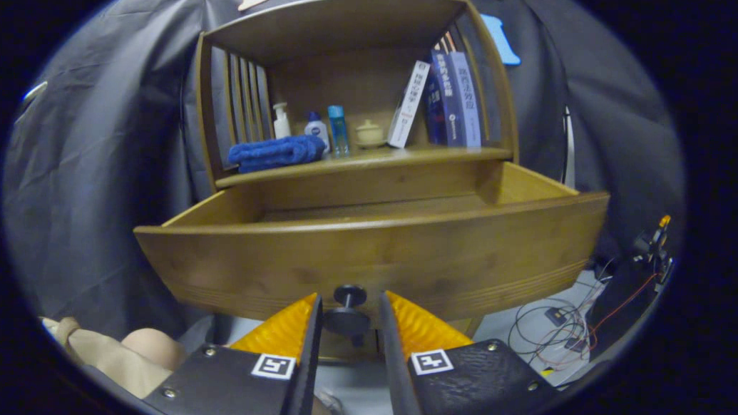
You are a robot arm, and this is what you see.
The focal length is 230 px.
Is the spot at pixel (217, 340) or the spot at pixel (483, 187) the nearer one? Use a full sentence. From the camera's viewpoint, the closer of the spot at pixel (217, 340) and the spot at pixel (483, 187) is the spot at pixel (483, 187).
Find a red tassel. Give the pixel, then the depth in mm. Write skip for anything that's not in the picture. skip
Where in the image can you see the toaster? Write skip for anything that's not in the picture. skip
Find a folded blue towel and give the pixel. Write skip for anything that's not in the picture. (277, 152)
Depth to the spot at pixel (195, 291), please. I need it in mm. Use a full sentence. From the viewpoint of this photo, the spot at pixel (195, 291) is 189 mm away.
Can you see a white pump bottle? Return a boolean. True
